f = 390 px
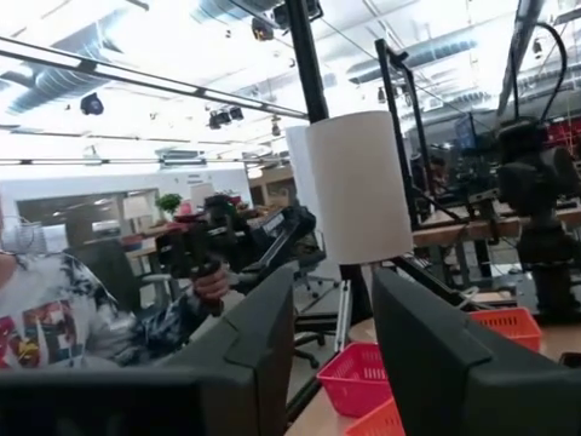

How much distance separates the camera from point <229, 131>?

Estimated at 16.2 feet.

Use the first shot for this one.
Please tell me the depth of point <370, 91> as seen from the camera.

Somewhere near 15.4 feet.

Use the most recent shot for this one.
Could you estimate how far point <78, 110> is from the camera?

I'd estimate 13.8 feet.

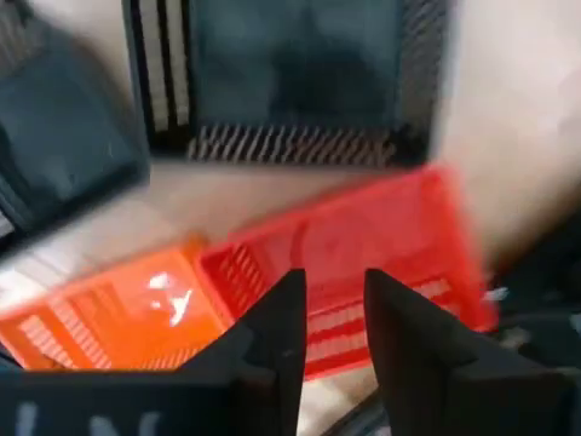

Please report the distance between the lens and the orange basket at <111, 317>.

1.1 feet.

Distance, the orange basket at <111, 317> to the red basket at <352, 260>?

I get 0.7 feet.

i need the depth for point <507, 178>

Somewhere near 0.8 feet.

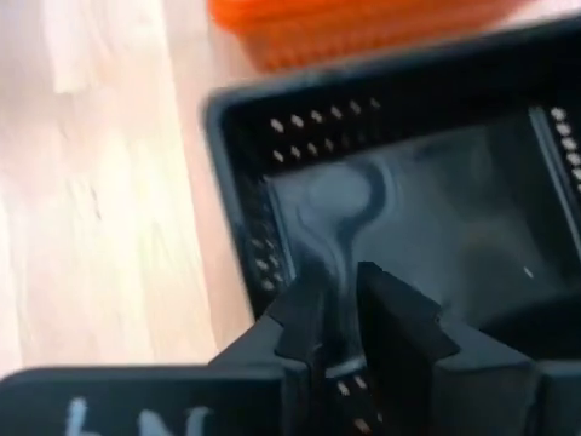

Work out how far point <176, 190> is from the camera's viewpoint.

That's 1.0 feet.

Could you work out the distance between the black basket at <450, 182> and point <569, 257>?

Just about 0.4 feet.

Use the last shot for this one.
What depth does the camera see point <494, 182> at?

Around 1.0 feet.

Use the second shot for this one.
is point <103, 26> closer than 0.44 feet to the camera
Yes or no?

No.

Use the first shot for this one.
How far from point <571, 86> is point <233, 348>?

The distance is about 18.5 feet.

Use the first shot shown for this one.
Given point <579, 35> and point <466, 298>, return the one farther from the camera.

Point <579, 35> sits farther back.

